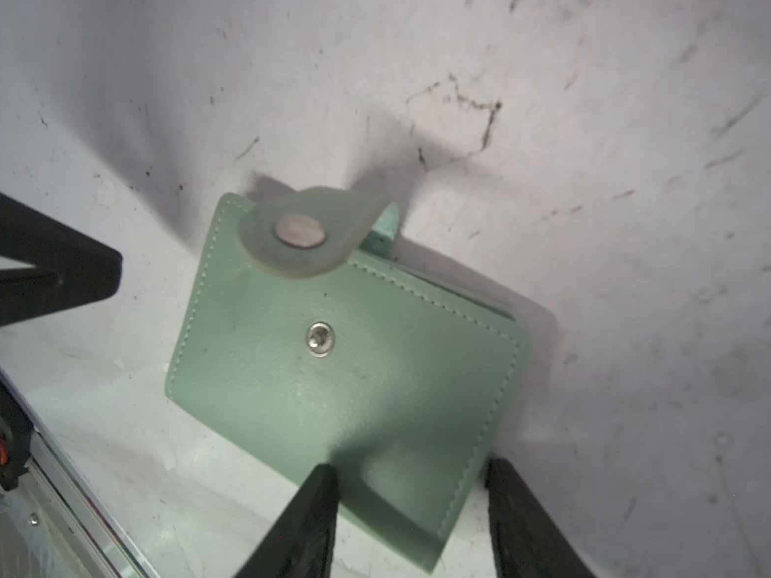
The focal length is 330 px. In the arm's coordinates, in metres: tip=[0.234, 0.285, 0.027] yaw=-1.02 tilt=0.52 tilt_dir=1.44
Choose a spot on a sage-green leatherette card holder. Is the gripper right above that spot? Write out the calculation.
Sage-green leatherette card holder: at (392, 407)
Spot straight below the gripper: (410, 481)
Offset right in the image ≈ -0.004 m
Offset up in the image ≈ 0.021 m
Image right, in the arm's axes = (cos(yaw), sin(yaw)) = (cos(-1.02), sin(-1.02)) = (0.523, -0.852)
Image up, in the arm's axes = (-sin(yaw), cos(yaw)) = (0.852, 0.523)
Move = offset right × image right + offset up × image up = -0.004 × (0.523, -0.852) + 0.021 × (0.852, 0.523) = (0.016, 0.014) m
Goal = tip + move = (0.234, 0.285) + (0.016, 0.014) = (0.250, 0.299) m
Length of the move = √(0.016² + 0.014²) = 0.021 m
Lined up (within 0.02 m)? 0.021 ≥ 0.02, so no
